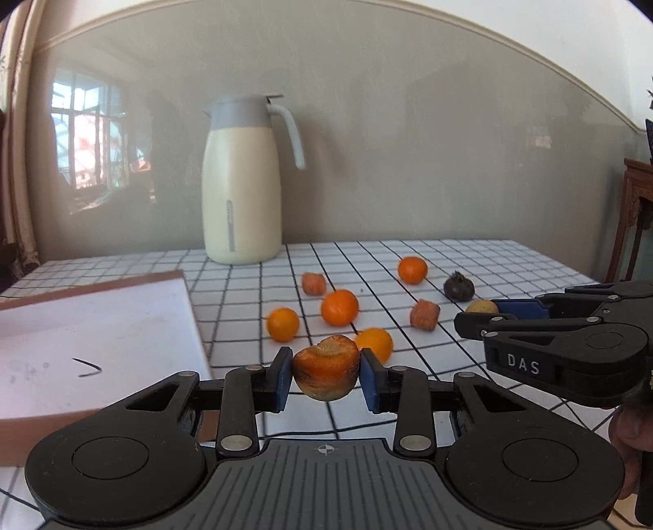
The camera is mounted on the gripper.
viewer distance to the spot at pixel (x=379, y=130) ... 58 centimeters
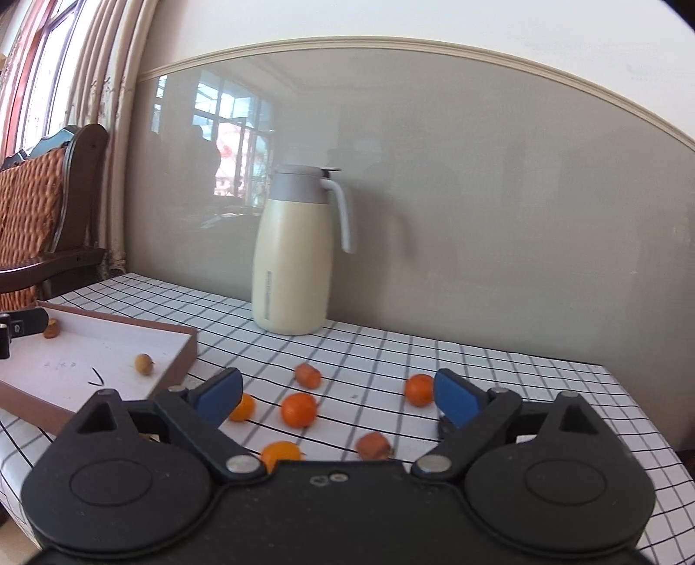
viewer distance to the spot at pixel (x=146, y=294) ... 63 centimeters
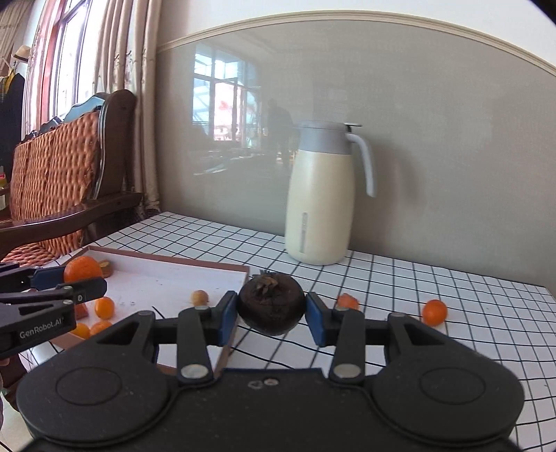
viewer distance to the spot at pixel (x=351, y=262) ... 53 centimeters
